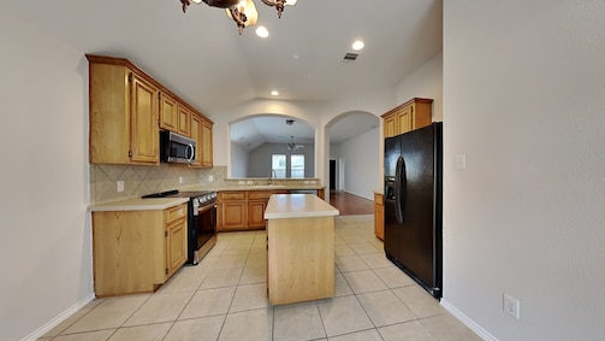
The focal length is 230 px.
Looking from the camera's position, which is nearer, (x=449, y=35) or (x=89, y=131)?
(x=449, y=35)

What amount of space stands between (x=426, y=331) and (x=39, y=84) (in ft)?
11.3

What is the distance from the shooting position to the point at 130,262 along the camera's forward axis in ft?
7.69

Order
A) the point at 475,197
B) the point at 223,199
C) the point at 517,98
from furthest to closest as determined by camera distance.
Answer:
1. the point at 223,199
2. the point at 475,197
3. the point at 517,98

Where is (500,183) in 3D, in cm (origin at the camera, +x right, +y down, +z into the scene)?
(135, 8, 144)

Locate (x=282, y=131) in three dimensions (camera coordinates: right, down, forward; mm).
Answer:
(-737, -1590, 8976)

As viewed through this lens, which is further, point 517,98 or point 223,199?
point 223,199

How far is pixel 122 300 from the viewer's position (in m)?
2.29

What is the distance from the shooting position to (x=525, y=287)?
52.2 inches

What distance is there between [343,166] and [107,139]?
9.86 meters

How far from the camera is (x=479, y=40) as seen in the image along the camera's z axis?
5.09 feet

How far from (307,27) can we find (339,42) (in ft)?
1.63

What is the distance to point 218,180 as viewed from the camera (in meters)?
4.87

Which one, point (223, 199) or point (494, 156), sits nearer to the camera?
point (494, 156)

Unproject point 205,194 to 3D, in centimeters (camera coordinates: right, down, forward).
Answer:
(-133, 31, 329)

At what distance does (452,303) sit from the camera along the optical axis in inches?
74.8

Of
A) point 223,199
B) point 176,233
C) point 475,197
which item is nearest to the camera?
point 475,197

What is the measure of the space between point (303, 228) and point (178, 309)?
1.29 meters

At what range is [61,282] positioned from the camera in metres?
2.03

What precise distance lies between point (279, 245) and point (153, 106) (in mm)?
2219

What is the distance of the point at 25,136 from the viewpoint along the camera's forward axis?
1.72 meters

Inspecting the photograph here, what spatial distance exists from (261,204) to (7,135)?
3.19 meters

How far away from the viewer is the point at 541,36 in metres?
1.15
